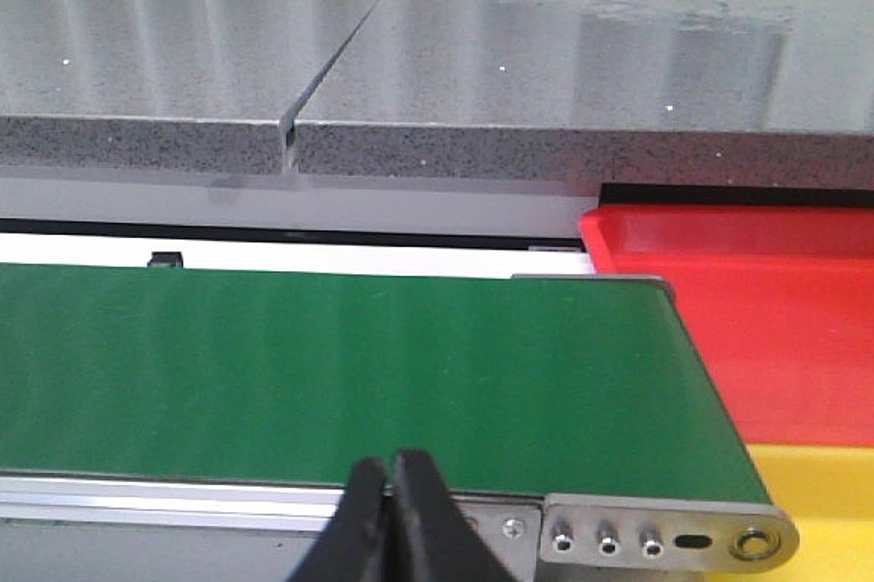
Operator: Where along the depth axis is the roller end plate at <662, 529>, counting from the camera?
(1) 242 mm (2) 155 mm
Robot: (1)
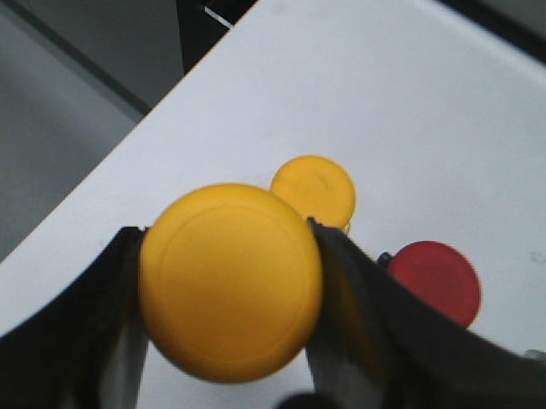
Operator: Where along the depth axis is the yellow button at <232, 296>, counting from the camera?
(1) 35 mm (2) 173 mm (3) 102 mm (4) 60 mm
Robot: (3)
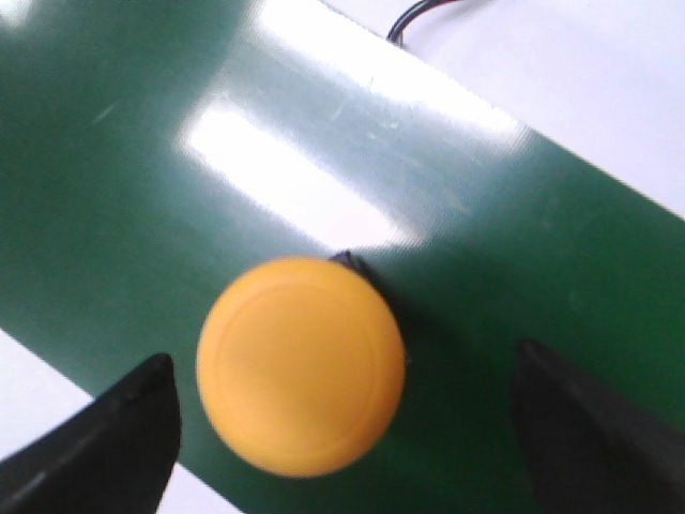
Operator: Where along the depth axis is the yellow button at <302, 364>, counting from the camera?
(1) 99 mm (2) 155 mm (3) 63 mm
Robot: (1)
